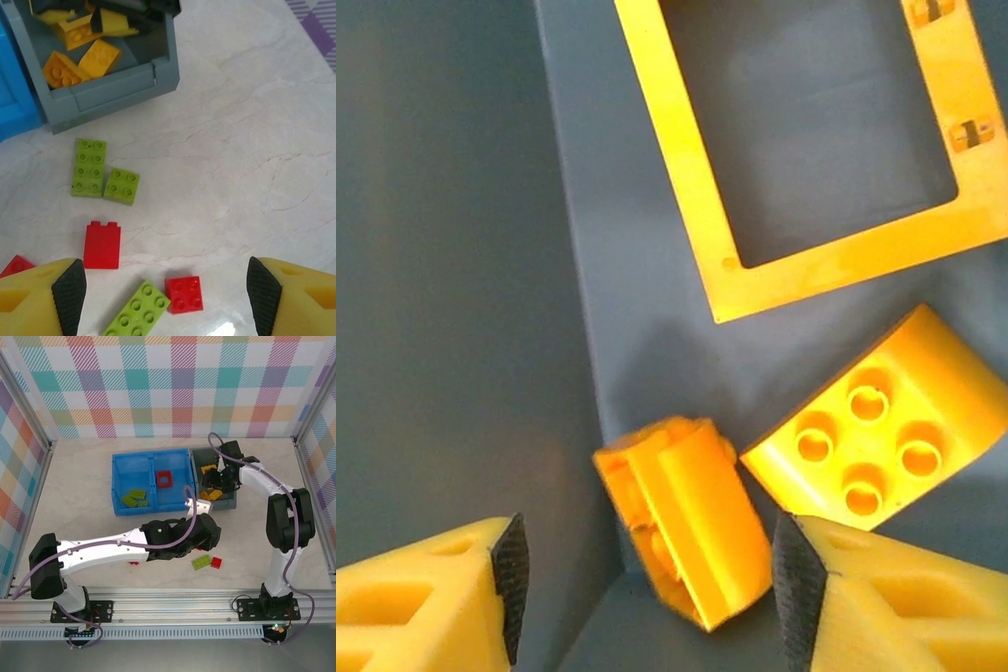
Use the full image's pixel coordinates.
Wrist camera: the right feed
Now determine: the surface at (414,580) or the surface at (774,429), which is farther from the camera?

The surface at (774,429) is further away.

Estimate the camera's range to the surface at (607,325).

I'd estimate 175 millimetres.

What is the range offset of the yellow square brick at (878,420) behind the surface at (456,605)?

Looks like 66 millimetres.

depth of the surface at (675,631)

Roughly 145 millimetres from the viewpoint.

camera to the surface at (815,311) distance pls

Around 149 millimetres.

